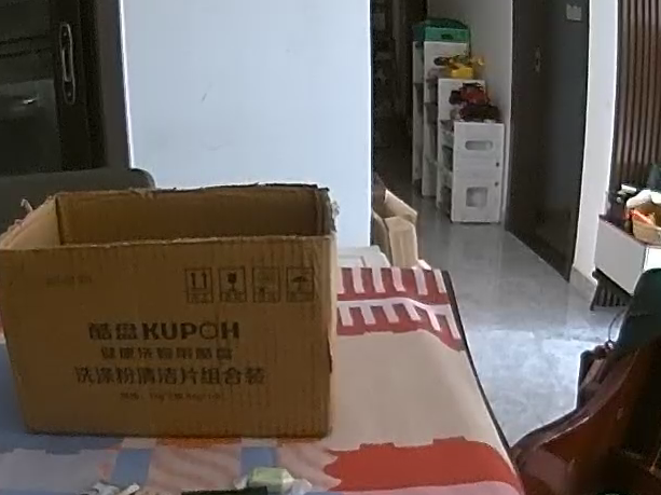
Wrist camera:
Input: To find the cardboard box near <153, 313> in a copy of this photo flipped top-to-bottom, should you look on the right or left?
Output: left
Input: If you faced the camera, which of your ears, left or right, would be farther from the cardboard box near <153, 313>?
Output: left
